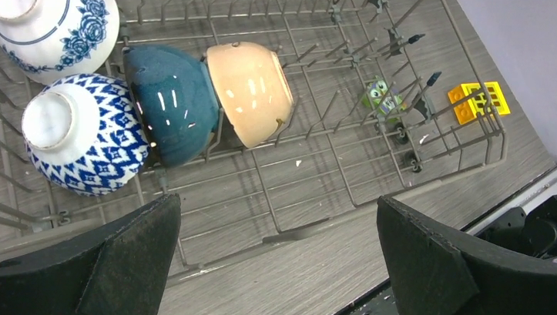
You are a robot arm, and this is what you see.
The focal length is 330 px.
From the lens, pixel (77, 312) is about 0.07 metres away.
The camera sees pixel (400, 69) at a depth of 0.56 metres.
In this image, the depth of pixel (424, 284) is roughly 0.10 metres.
Straight-line distance, pixel (400, 69) to pixel (301, 102): 0.20 metres.
Looking at pixel (541, 171) and pixel (478, 169), what sits nearer the lens is pixel (478, 169).
Pixel (153, 82) lies at roughly 0.28 metres from the camera.
Along the camera's viewing axis, pixel (301, 102) is 0.49 metres out.
